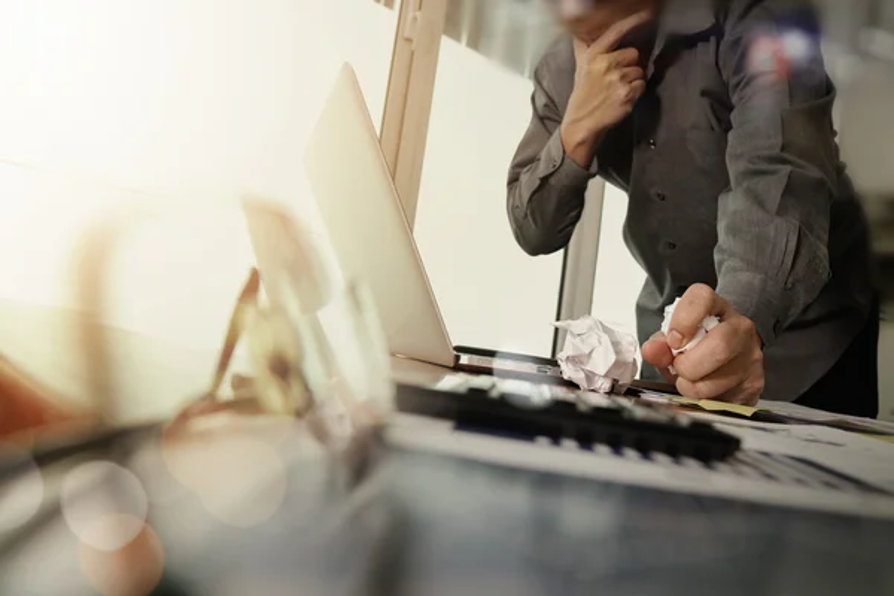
Q1. Say the depth of the open laptop at 388,240. (Unit: cm) Leave out the unit.
A1. 56.4

Q2. Which has the larger depth value, the crumpled paper ball at 598,355 or the spot at pixel 809,184?
A2. spot at pixel 809,184

Q3. Any idea how far the shirt cuff at 754,301 is from the crumpled paper ball at 598,355? (Unit: cm) Leave out the unit.
A3. 18.0

Q4. how much further back is the spot at pixel 63,23 compared to the shirt cuff at 754,301
(Unit: cm) Leave out the unit.
A4. 28.3

Q5. how far away is the spot at pixel 629,54 from the camera in this shot
(Unit: cm) Leave out the unit.
A5. 93.1

Q6. What's the distance from my viewpoint to the yellow sticky note at 718,406? (Unit: cm) Leave out the unit.
A6. 54.7

Q7. Give me the depth of the spot at pixel 82,195. (Unit: cm) Leave out the unit.
A7. 93.4

